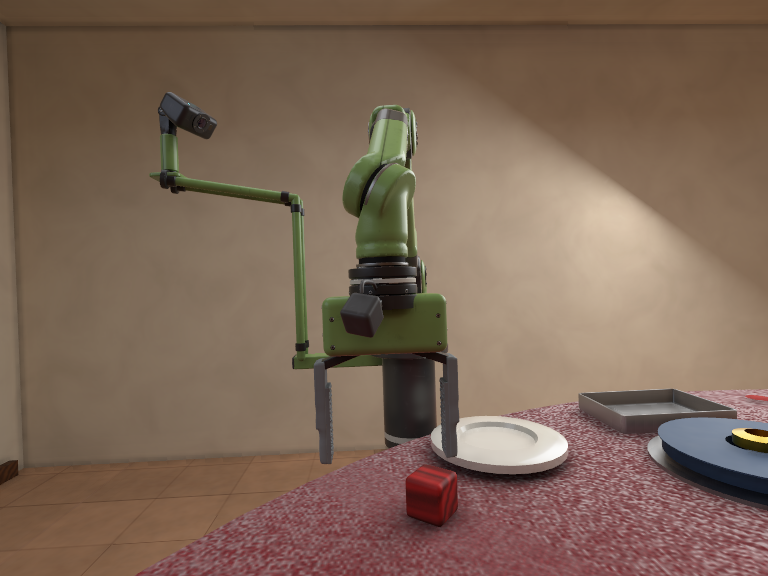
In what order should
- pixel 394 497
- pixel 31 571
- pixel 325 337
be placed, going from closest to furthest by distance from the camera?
pixel 325 337 → pixel 394 497 → pixel 31 571

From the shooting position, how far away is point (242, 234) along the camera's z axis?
2628 millimetres

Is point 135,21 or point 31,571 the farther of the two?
point 135,21

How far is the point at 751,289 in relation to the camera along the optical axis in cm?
279.5

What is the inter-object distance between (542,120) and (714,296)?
5.461ft

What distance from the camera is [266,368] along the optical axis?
2.639 meters

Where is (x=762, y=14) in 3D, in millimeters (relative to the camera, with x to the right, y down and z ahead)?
(2473, -1787, 2688)

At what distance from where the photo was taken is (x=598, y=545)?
43.9cm

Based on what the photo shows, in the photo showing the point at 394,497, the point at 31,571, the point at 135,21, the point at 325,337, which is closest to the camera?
the point at 325,337

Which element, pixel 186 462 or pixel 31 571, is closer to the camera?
pixel 31 571

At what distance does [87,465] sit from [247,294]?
1.455 metres

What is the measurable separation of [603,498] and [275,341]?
7.635 feet

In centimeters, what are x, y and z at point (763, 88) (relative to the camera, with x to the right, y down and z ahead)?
(257.5, -135.4, 279.2)

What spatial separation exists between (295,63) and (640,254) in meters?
2.592

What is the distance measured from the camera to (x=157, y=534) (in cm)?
181.5

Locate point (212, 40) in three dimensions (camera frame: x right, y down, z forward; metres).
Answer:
(-1.089, -1.572, 2.613)

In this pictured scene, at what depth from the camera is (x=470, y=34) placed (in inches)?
106.01

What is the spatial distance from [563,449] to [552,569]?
25.0 centimetres

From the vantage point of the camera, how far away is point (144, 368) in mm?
2602

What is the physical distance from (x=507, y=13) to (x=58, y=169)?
9.780 feet

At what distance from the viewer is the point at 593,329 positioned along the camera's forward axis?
274.3cm

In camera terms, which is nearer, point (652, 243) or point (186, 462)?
point (186, 462)

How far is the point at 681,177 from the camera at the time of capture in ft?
9.078
